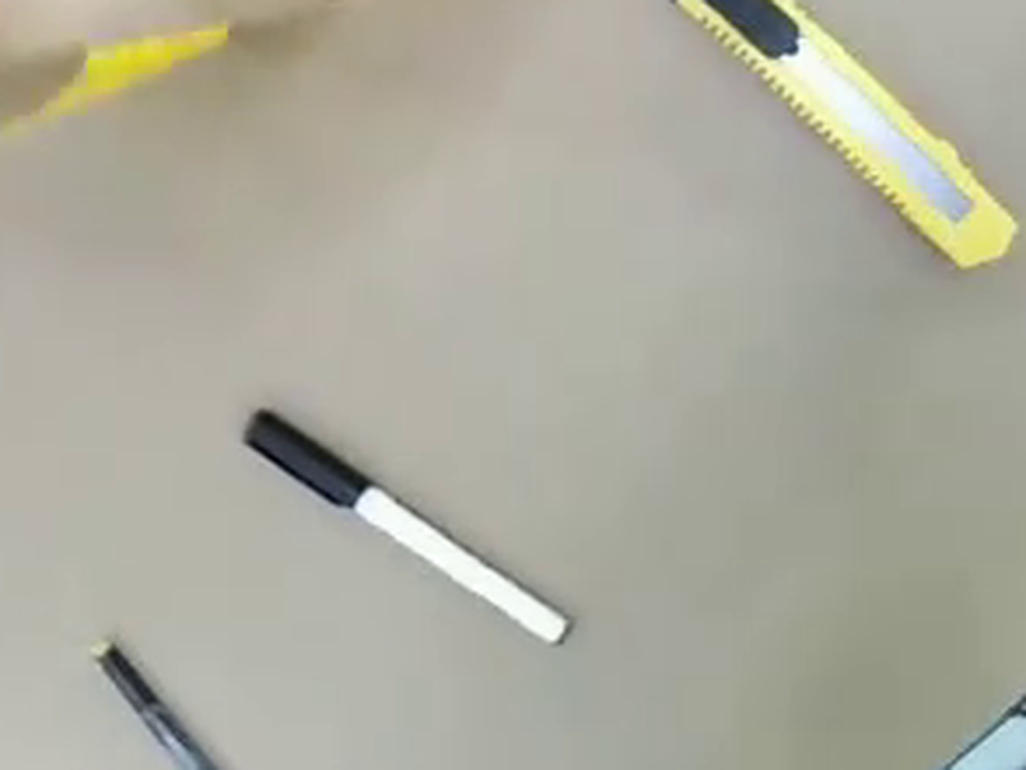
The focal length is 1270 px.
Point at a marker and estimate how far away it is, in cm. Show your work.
Position in the image: (274, 439)
Edges: (249, 423), (566, 634)
Apparent span = √((566 - 249)² + (634 - 423)²) = 381 px
Real span ≈ 13.7 cm
Distance = focal length × real span / apparent span = 1270 × 13.7 / 381 = 45.7 cm
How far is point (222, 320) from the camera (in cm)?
43.4
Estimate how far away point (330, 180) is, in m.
0.411
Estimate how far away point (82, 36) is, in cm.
16.6
